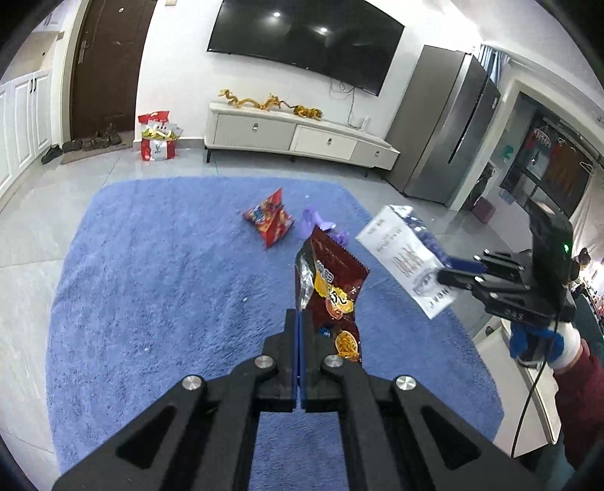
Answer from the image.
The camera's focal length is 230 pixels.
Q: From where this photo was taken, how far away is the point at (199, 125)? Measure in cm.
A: Maybe 148.1 cm.
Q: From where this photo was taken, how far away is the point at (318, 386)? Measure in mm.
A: I'd say 71 mm.
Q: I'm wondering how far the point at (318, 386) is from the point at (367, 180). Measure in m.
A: 2.314 m
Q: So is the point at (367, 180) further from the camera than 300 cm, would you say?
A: No
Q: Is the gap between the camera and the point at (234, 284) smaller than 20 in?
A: Yes
